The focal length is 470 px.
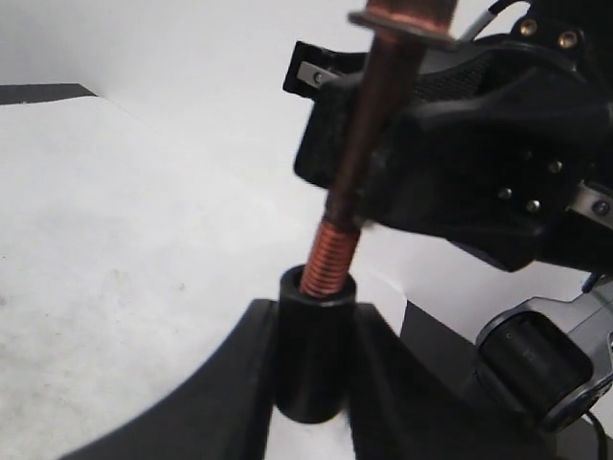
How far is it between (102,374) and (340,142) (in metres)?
0.337

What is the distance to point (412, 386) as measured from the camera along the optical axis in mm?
79

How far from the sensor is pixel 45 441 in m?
0.296

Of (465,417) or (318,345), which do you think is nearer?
(465,417)

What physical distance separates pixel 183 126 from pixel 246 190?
0.149 m

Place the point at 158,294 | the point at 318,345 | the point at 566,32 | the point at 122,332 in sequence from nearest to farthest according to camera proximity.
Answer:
the point at 318,345, the point at 566,32, the point at 122,332, the point at 158,294

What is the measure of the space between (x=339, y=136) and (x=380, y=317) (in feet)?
0.139

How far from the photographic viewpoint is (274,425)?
0.398 m

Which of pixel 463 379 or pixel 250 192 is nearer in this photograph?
pixel 463 379

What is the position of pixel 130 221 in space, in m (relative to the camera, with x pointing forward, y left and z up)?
(0.545, 0.203, -0.014)

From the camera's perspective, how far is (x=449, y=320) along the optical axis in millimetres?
753

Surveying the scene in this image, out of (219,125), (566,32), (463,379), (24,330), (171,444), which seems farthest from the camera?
(219,125)

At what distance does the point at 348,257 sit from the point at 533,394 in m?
0.398

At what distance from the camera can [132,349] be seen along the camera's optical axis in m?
0.391

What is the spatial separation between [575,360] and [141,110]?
0.705 meters

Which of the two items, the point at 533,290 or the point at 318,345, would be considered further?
the point at 533,290

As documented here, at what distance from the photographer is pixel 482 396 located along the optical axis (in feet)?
1.477

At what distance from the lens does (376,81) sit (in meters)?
0.086

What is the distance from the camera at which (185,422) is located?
67mm

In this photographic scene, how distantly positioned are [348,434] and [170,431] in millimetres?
413

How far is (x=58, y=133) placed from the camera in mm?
637

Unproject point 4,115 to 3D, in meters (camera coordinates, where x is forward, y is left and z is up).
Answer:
(0.605, 0.384, 0.119)

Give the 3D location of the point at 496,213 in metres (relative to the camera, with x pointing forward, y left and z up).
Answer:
(0.129, -0.051, -0.001)
